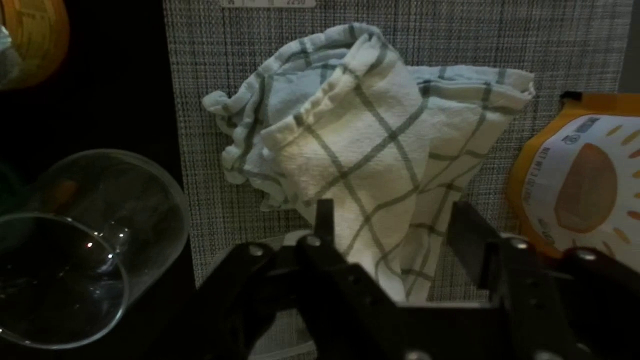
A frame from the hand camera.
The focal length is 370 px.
Q1. Compare the depth of the spot at pixel <200, 44> and the spot at pixel <549, 228>; which is closer to the camera?
A1. the spot at pixel <200, 44>

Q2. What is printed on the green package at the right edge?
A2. The package is orange, not green.

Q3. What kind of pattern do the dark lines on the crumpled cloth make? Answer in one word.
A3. Checkered

Q4. Say whether the spot at pixel <576, 28> is located less than 0.6 meters from the camera that shot this. Write 1 for yes and 0 for no.
A4. 1

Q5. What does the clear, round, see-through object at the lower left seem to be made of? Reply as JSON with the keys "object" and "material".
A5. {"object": "clear round object", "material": "glass or clear plastic"}

